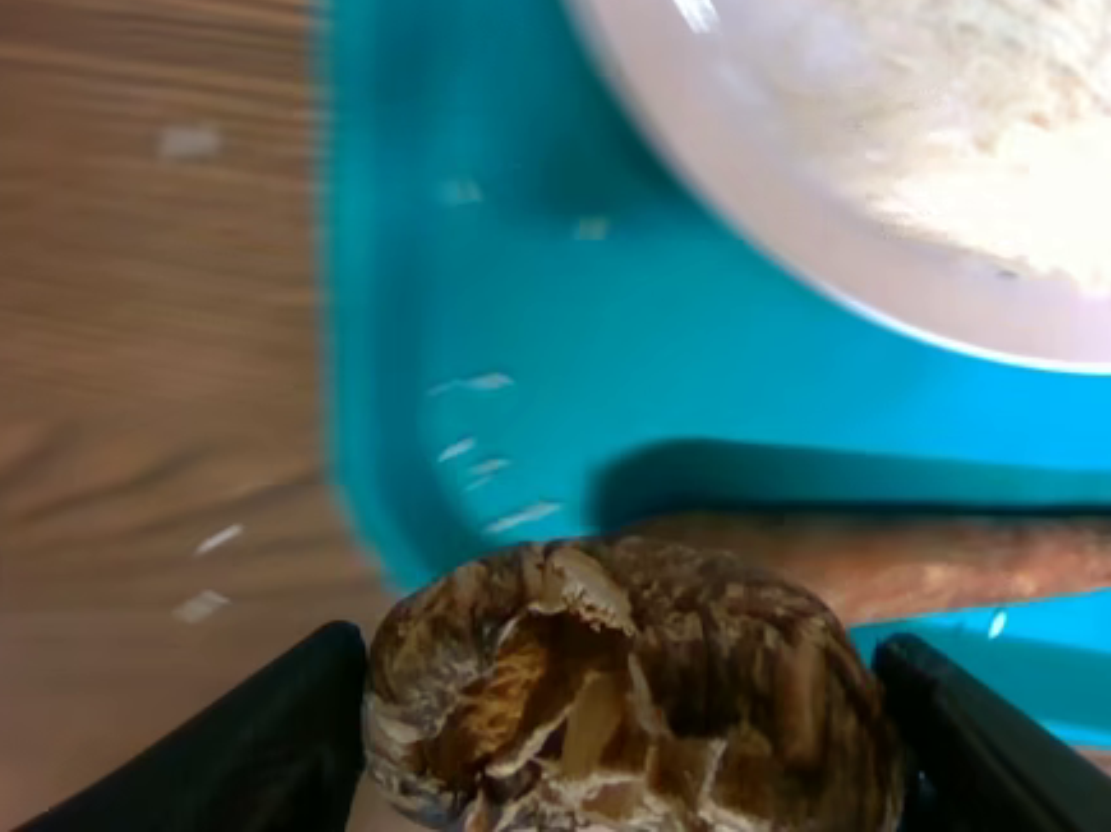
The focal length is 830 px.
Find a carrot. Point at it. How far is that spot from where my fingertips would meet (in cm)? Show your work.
Where the fingertips would meet: pixel (614, 668), depth ≈ 9.5 cm
Carrot: pixel (895, 565), depth ≈ 16.8 cm
Ahead = object depth − fingertip depth = 16.8 − 9.5 = 7.3 cm
Right of the fingertips ≈ 5.6 cm
Down from the fingertips ≈ 0.5 cm
Straight-line distance = √(ahead² + right² + down²) = √(7.3² + 5.6² + 0.5²) = 9.2 cm
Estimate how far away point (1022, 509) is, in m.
0.171
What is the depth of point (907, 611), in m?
0.173
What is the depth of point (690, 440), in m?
0.171
